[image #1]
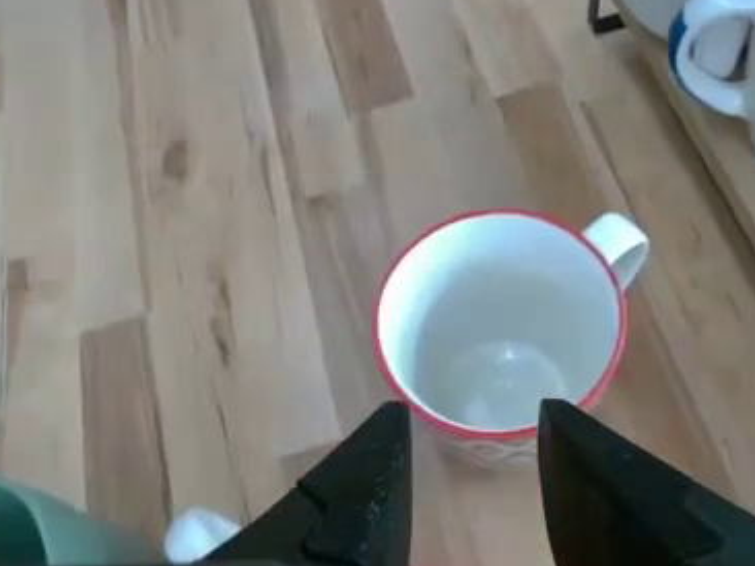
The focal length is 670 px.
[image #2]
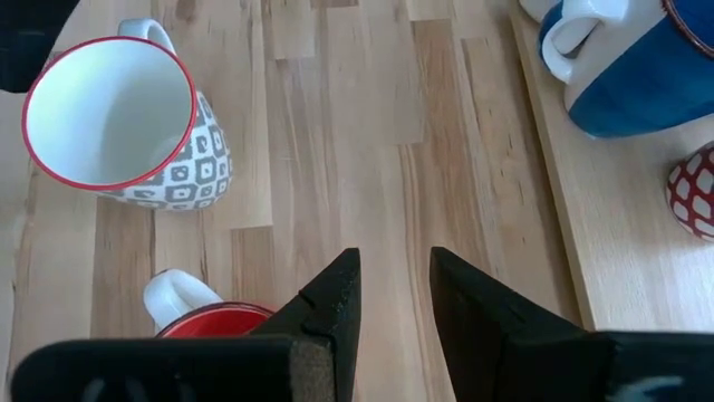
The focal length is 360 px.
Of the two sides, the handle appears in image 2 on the left.
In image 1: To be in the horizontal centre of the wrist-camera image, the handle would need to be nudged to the left.
